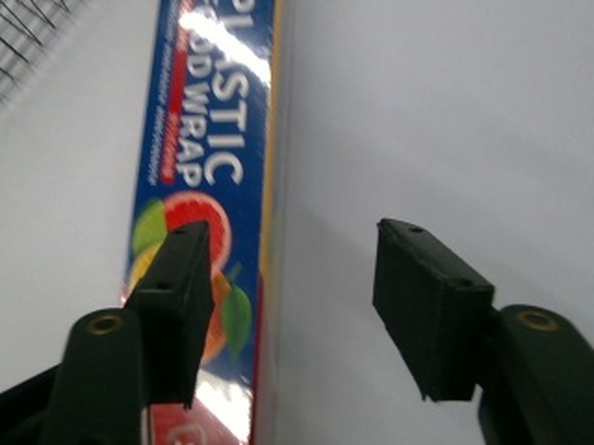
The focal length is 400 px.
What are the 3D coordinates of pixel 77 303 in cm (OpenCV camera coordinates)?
(-11.3, 4.2, 19.8)

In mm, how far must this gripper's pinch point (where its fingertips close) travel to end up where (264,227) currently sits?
32

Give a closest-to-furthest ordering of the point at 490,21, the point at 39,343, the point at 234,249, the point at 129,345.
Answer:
the point at 129,345, the point at 234,249, the point at 39,343, the point at 490,21

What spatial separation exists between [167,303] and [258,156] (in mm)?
87

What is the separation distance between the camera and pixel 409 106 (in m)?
0.21

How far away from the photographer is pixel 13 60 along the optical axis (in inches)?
8.95

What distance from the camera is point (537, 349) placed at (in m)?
0.06

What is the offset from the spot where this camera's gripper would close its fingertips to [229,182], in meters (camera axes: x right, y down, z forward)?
(-0.023, -0.021, 0.033)

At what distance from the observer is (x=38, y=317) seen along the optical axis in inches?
7.75

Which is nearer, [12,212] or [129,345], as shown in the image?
[129,345]

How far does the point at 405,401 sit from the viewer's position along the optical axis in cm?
18.4

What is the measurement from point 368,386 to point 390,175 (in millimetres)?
100

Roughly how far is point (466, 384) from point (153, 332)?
5.9cm

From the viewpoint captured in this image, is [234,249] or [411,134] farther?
[411,134]

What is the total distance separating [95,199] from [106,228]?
0.02 metres

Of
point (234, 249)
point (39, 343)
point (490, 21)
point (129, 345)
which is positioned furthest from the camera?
point (490, 21)

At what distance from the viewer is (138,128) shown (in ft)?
0.71

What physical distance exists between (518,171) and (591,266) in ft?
0.17

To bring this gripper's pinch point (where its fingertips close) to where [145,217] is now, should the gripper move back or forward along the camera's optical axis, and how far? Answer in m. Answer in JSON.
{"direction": "forward", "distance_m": 0.033}

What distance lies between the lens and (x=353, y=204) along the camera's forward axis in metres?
0.20

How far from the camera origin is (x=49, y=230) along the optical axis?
0.675 ft

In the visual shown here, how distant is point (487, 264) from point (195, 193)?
136 mm

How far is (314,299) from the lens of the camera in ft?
0.64

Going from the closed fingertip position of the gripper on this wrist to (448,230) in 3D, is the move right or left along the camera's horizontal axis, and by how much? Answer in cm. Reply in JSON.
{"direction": "right", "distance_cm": 7.3}

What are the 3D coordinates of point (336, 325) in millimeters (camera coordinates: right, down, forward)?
(18, 48, 191)

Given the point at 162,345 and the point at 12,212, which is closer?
the point at 162,345

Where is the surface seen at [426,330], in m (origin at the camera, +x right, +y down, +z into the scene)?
(0.025, 0.021, 0.080)
